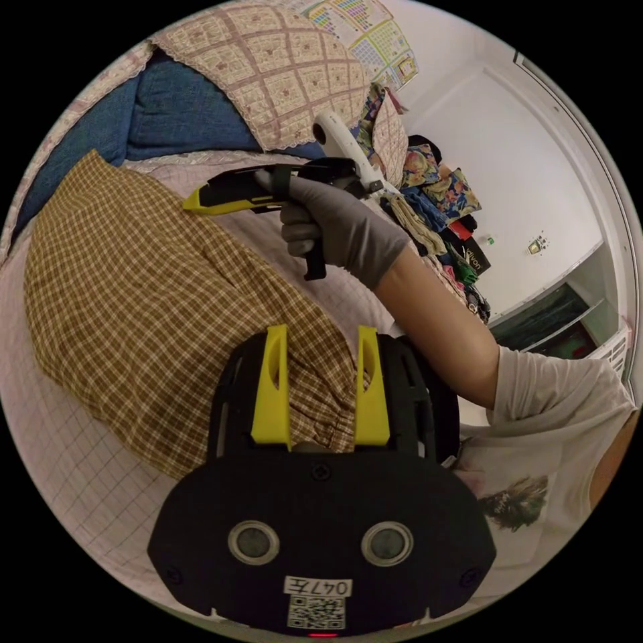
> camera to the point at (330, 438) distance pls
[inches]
7.7 inches
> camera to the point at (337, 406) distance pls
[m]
0.210 metres
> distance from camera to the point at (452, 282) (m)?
1.328 metres
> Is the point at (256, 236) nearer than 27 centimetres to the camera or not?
no
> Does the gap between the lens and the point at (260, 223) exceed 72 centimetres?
no
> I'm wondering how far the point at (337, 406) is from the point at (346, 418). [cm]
2.2 centimetres
